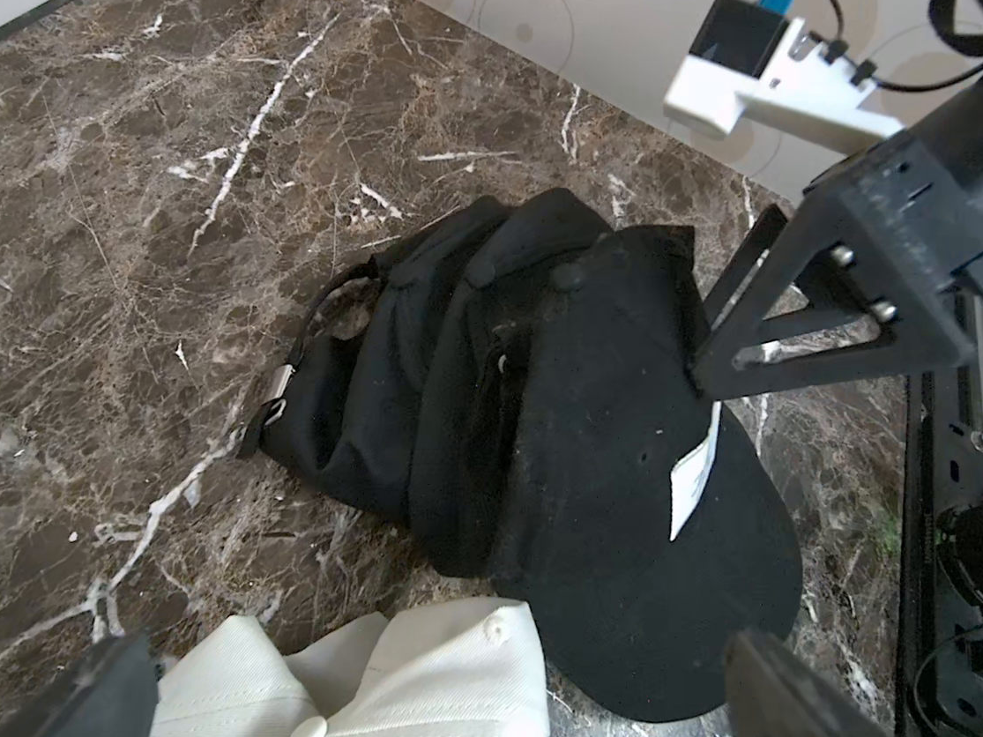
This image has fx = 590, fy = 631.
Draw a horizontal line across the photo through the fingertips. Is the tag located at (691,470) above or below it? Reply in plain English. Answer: In the photo, the tag located at (691,470) is above the fingertips.
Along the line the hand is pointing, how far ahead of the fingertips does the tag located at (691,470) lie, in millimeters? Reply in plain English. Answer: Moving straight along its axis, the tool tip reaches the level of the tag located at (691,470) after 136 mm.
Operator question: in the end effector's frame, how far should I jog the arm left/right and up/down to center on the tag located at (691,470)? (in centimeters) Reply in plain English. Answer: The alignment correction needed for the tag located at (691,470) in the gripper's frame is 10.9 cm to the right and 7.7 cm down.
